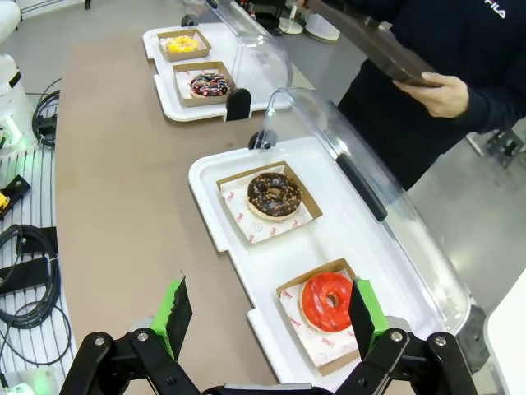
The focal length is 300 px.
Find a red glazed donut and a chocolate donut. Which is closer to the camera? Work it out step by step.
Red glazed donut: pixel (325, 292), depth ≈ 41.7 cm
Chocolate donut: pixel (274, 195), depth ≈ 51.0 cm
Comparison: 41.7 < 51.0
Closer: red glazed donut
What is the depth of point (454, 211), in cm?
191.3
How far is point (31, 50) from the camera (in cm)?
197.2
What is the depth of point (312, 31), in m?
2.857
